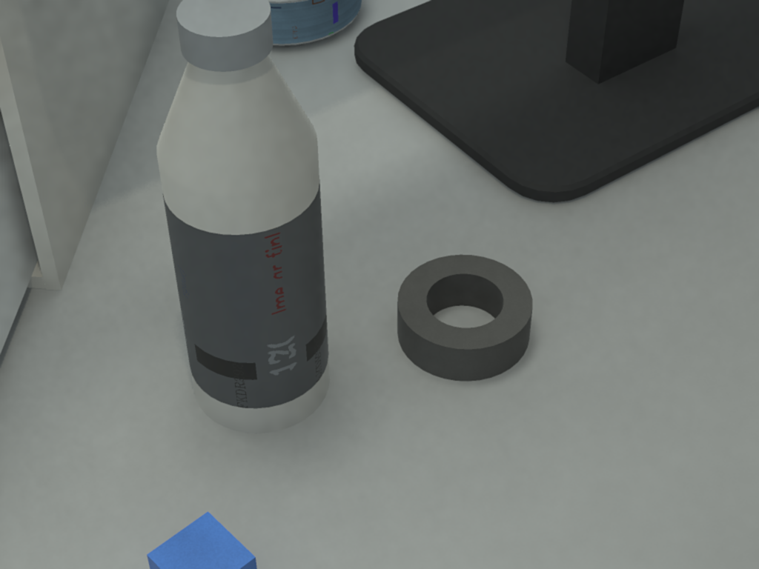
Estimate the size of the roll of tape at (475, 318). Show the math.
Physical size ≈ 5.4 cm
Endpoints: (397, 318), (531, 318)
Size in pixels = 531 - 397 = 134 px
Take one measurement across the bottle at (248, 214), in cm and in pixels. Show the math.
Physical size ≈ 5.4 cm
Endpoints: (167, 219), (321, 211)
Size in pixels = √((321 - 167)² + (219 - 211)²) = 154 px
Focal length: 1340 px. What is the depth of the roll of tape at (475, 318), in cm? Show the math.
Distance from the camera = focal length × physical size / size in pixels = 1340 × 5.4 / 134 = 54.0 cm
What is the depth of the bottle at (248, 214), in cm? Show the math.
Distance from the camera = focal length × physical size / size in pixels = 1340 × 5.4 / 154 = 47.0 cm
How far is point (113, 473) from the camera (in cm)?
51.4
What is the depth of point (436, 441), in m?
0.524
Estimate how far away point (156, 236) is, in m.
0.612
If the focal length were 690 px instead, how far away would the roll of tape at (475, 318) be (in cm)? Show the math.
Distance from the camera = focal length × physical size / size in pixels = 690 × 5.4 / 134 = 27.8 cm
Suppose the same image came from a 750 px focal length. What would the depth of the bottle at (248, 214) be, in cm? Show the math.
Distance from the camera = focal length × physical size / size in pixels = 750 × 5.4 / 154 = 26.3 cm
